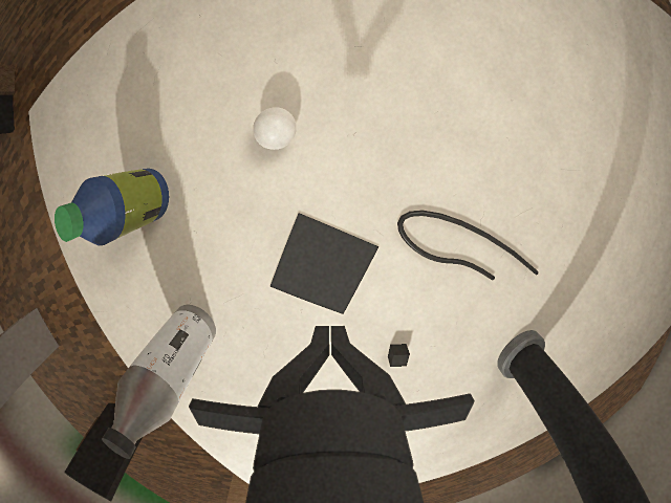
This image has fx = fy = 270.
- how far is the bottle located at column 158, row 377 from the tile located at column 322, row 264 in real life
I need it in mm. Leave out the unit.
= 207
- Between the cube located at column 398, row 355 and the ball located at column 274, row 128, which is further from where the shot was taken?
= cube
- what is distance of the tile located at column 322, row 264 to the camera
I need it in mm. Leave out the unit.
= 286
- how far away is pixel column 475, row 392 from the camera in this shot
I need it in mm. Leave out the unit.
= 375
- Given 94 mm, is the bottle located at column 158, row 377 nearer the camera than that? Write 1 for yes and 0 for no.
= 0
